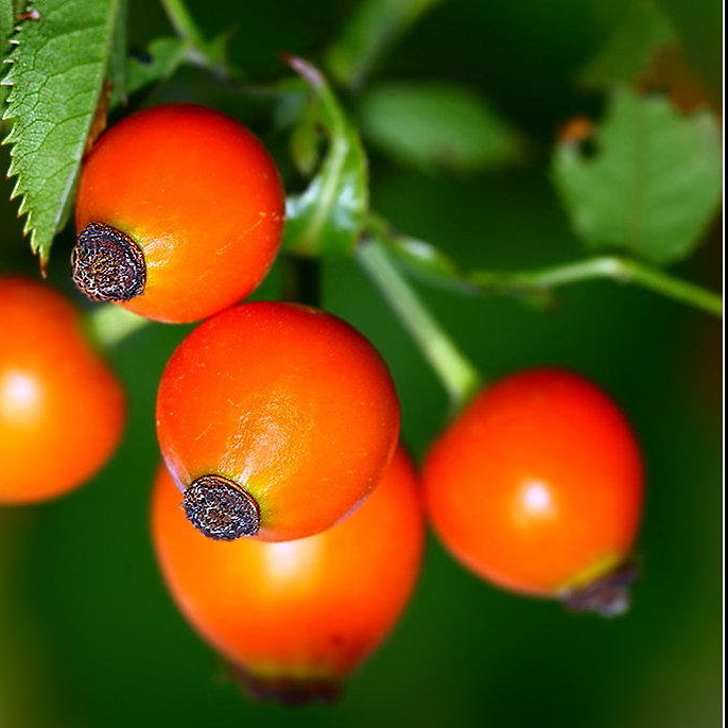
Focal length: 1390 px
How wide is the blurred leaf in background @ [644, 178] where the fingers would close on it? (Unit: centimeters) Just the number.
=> 1.1
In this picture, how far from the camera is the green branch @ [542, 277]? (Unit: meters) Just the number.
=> 0.086
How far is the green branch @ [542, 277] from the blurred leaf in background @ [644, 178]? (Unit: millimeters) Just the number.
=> 11
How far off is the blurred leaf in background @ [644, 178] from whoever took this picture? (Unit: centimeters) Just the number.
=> 9.0
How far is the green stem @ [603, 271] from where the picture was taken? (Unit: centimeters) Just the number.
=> 8.8
